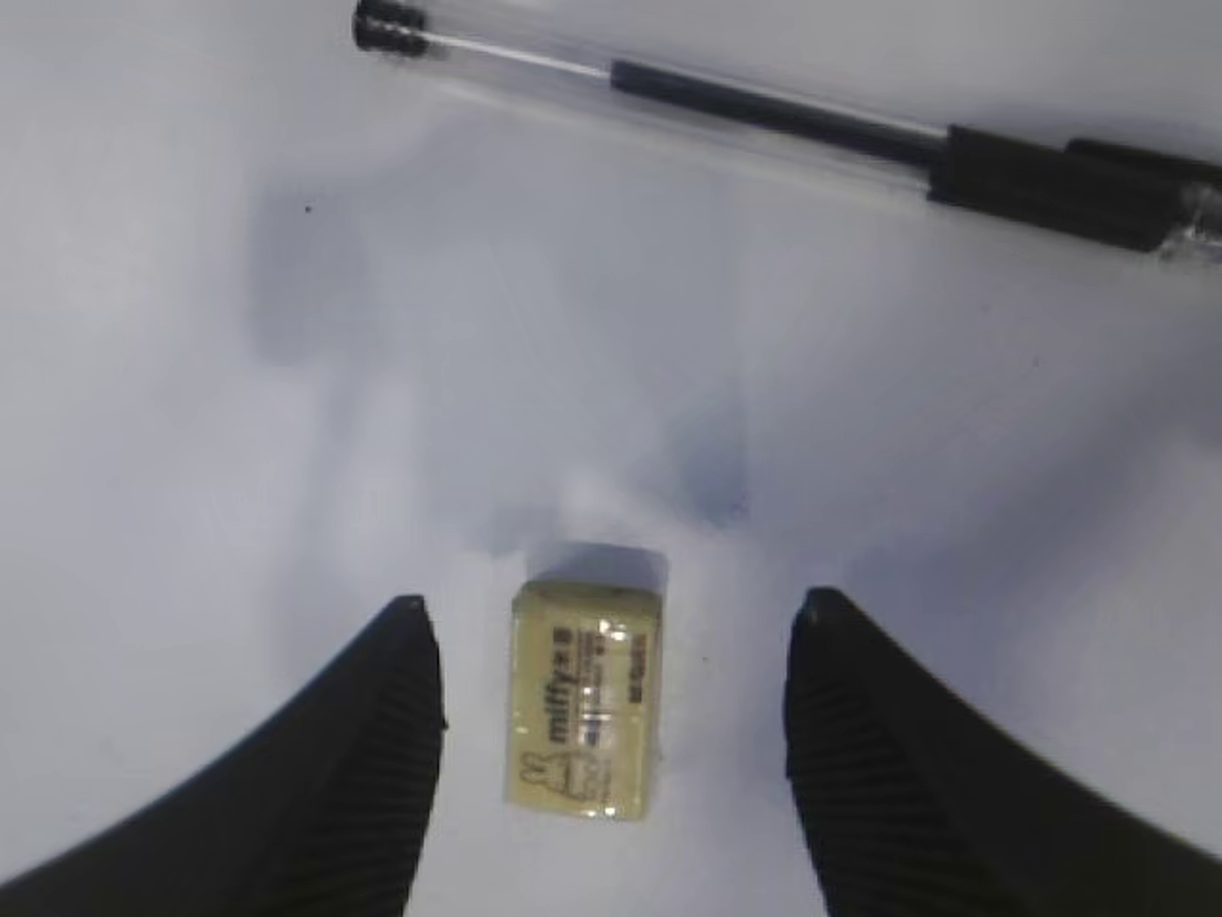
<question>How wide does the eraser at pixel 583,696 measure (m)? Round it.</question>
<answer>The estimated width of the eraser at pixel 583,696 is 0.02 metres.</answer>
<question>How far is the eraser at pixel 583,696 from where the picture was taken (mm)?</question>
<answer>The eraser at pixel 583,696 sits 137 millimetres from the camera.</answer>
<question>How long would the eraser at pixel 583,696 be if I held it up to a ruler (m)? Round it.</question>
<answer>In real life, the eraser at pixel 583,696 is about 0.03 metres long.</answer>
